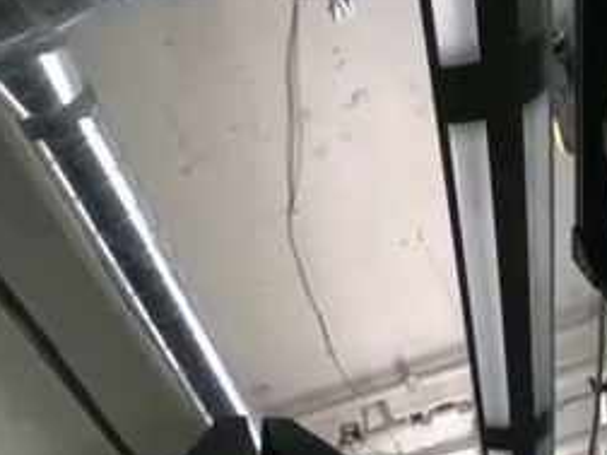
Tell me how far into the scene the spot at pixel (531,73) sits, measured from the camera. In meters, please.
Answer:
1.350 meters
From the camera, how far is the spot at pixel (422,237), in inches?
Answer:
95.1 inches
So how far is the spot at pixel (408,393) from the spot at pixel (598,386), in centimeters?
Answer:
74.0 centimeters
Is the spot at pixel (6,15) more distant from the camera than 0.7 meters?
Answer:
yes
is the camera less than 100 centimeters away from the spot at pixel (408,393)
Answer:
no
